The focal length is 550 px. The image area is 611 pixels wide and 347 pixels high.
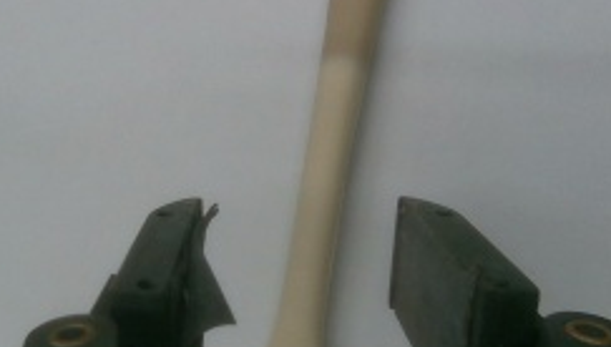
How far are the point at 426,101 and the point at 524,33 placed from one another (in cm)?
4.1

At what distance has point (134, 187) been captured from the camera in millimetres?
201

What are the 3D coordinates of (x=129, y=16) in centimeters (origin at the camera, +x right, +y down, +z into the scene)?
(-7.9, -7.1, 24.3)

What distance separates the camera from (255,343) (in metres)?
0.164

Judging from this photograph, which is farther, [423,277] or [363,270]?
[363,270]

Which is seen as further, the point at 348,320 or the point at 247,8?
the point at 247,8

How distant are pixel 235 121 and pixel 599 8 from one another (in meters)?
0.129

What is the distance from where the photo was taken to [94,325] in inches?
2.66

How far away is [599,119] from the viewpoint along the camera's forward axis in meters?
0.176

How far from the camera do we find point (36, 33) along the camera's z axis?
251 millimetres

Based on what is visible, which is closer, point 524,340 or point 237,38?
point 524,340

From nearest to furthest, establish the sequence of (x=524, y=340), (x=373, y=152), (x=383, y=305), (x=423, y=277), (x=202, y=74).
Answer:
(x=524, y=340), (x=423, y=277), (x=383, y=305), (x=373, y=152), (x=202, y=74)

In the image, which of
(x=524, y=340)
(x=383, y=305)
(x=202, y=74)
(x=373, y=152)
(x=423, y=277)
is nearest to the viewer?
(x=524, y=340)

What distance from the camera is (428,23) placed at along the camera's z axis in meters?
0.205

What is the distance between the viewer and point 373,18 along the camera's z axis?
0.208 meters

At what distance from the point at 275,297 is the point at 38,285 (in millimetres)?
90

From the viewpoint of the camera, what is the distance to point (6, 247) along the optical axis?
0.199 m

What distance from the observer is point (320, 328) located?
161 millimetres

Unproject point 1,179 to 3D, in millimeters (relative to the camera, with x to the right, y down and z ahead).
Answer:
(-126, 2, 215)

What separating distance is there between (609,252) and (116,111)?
0.178 m

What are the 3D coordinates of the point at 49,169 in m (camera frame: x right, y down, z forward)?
(-0.104, -0.002, 0.213)

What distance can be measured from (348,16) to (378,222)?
81 mm

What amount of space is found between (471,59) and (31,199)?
17.3 centimetres
